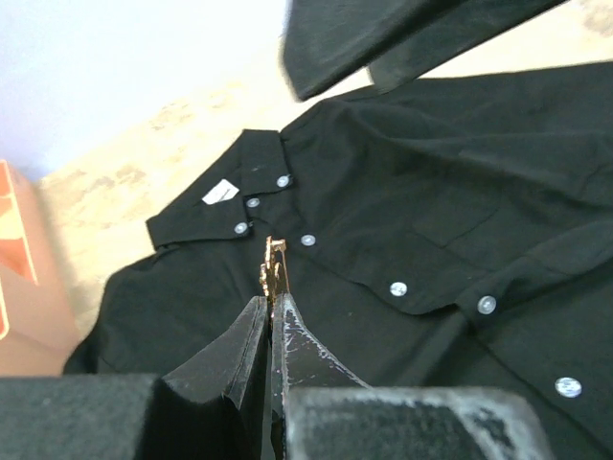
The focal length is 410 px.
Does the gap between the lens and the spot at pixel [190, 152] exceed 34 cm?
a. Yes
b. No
a
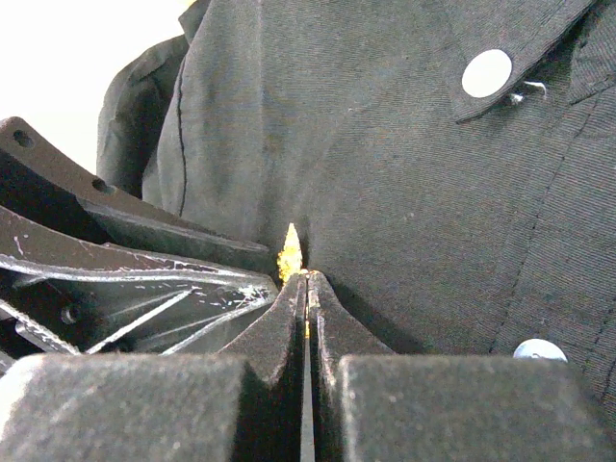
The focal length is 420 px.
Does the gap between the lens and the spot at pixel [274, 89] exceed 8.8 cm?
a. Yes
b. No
a
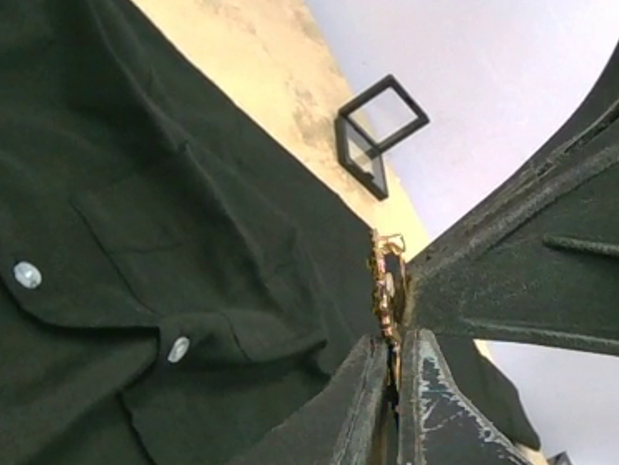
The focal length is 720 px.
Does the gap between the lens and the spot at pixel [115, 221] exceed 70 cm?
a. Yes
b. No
b
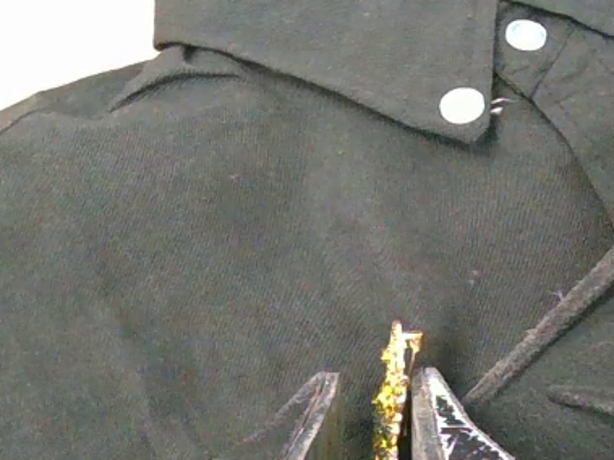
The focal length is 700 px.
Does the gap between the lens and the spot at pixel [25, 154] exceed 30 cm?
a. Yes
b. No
b
